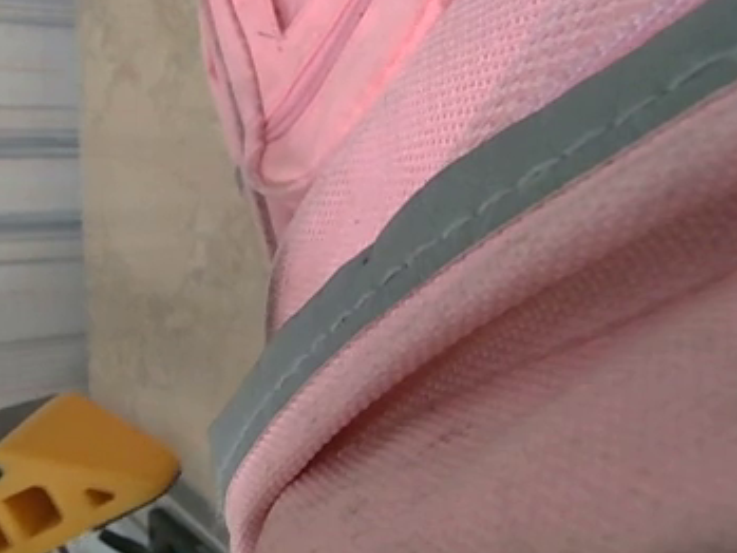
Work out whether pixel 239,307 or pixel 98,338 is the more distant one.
Pixel 98,338
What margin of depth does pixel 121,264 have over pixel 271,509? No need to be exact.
Roughly 535 mm
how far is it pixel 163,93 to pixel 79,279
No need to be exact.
Roughly 287 mm
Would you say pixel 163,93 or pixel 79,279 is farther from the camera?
Pixel 79,279
